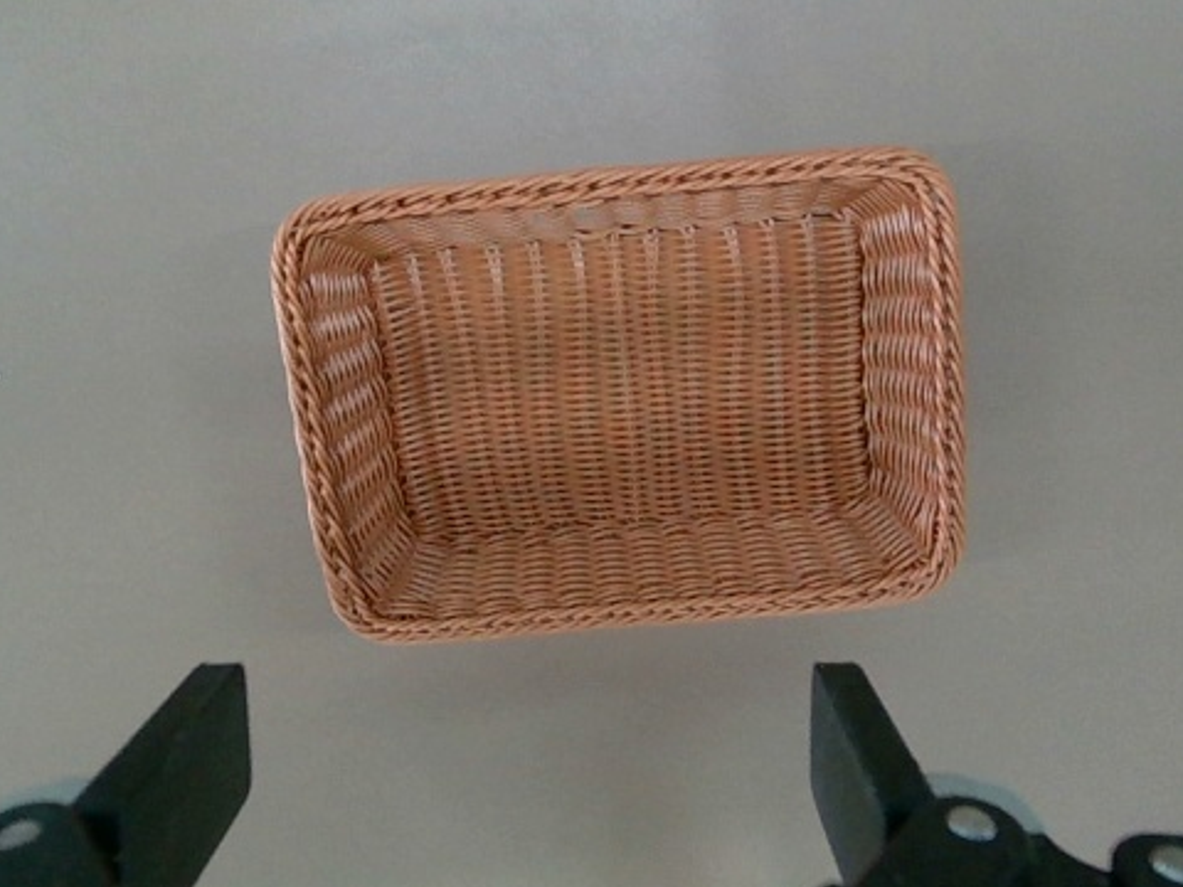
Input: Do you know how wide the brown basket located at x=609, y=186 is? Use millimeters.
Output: 242
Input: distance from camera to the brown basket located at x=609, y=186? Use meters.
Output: 0.469
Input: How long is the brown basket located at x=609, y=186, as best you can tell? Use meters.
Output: 0.343
